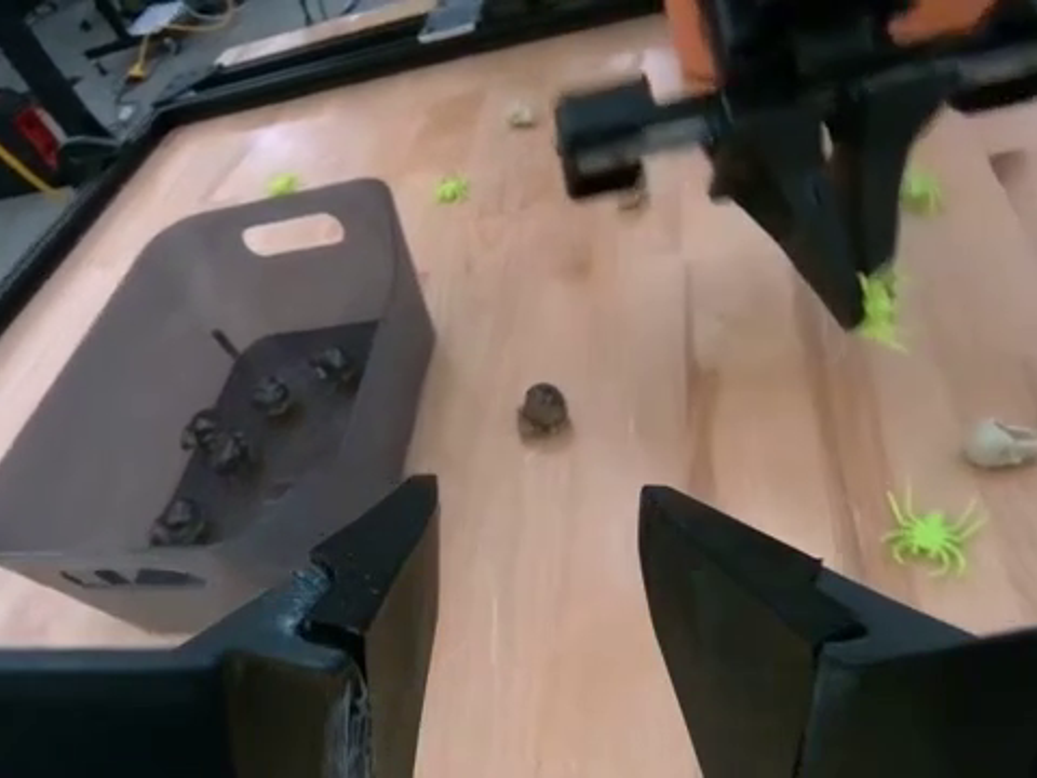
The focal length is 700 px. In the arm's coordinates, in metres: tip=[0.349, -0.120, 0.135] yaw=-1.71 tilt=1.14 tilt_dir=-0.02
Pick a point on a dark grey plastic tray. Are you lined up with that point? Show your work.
Dark grey plastic tray: at (163, 528)
Where the gripper would land if it went straight down: below the image
Offset right in the image ≈ -0.190 m
Offset up in the image ≈ 0.117 m
Image right, in the arm's axes = (cos(yaw), sin(yaw)) = (cos(-1.71), sin(-1.71)) = (-0.139, -0.990)
Image up, in the arm's axes = (-sin(yaw), cos(yaw)) = (0.990, -0.139)
Move = offset right * image right + offset up * image up = -0.190 * (-0.139, -0.990) + 0.117 * (0.990, -0.139) = (0.142, 0.172) m
New position = tip + move = (0.349, -0.120) + (0.142, 0.172) = (0.491, 0.052) m
Length of the move = sqrt(0.142^2 + 0.172^2) = 0.223 m
Lined up (within 0.02 m)? 0.223 >= 0.02, so no
